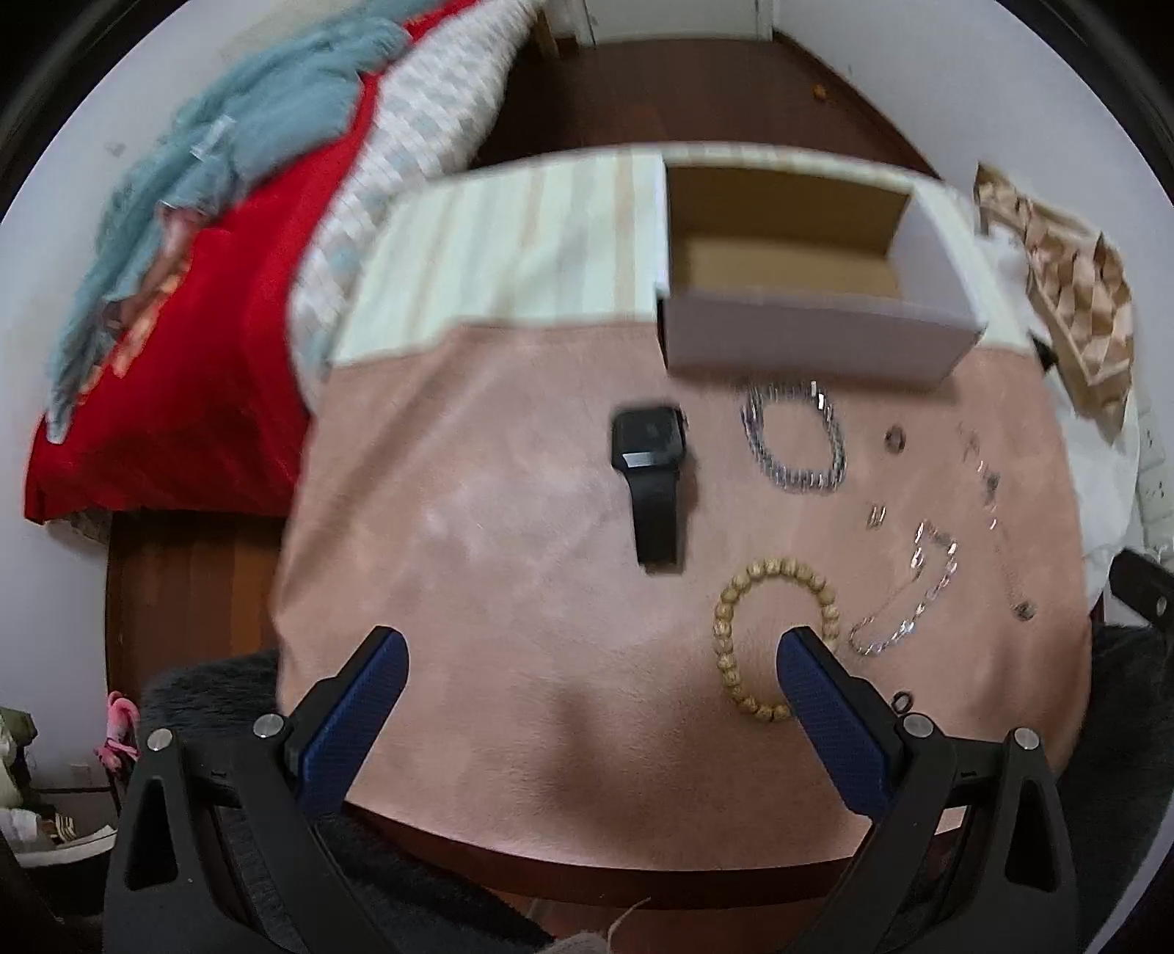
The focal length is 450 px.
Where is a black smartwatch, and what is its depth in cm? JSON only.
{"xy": [646, 435], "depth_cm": 19.5}
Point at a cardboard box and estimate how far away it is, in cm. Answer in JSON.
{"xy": [784, 269], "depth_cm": 25.7}
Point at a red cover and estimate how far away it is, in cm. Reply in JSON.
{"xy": [210, 452], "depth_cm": 38.7}
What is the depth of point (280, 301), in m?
0.283
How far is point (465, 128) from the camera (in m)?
0.419
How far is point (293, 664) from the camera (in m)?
0.242
